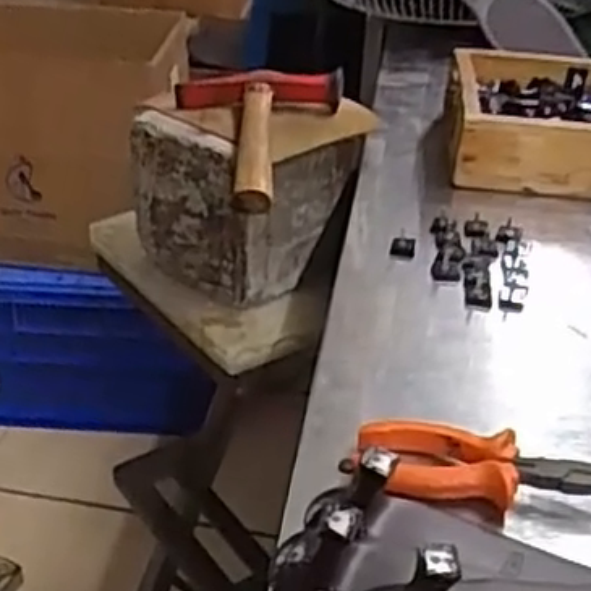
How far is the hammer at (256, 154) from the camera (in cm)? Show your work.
Opposite edges: (174, 102), (341, 102)
True span across the line of sight ≈ 13.7 cm
Apparent span = 341 − 174 = 167 px
Focal length ≈ 990 px
Distance from the camera = focal length × true span ÷ apparent span = 990 × 13.7 ÷ 167 = 81.2 cm
